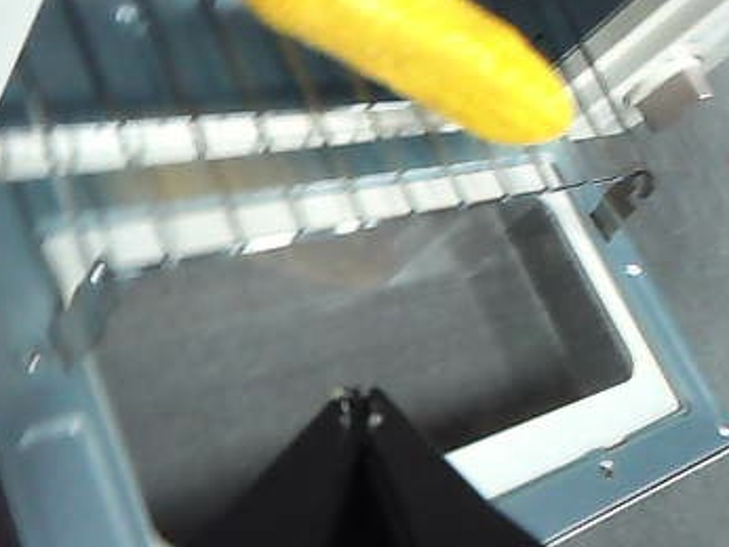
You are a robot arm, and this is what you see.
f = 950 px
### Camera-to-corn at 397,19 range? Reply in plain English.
Maybe 11.6 inches.

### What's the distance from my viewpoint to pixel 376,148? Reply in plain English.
The depth is 14.7 inches.

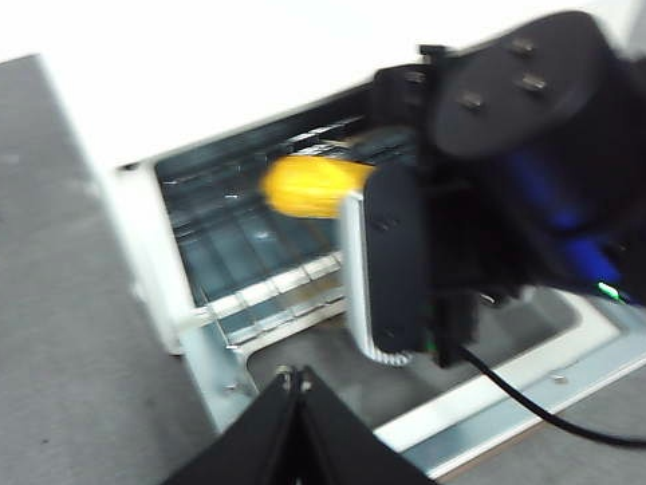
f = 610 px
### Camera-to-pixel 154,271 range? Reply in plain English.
Maybe 13.8 inches.

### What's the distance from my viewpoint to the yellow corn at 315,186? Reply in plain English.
The depth is 15.7 inches.

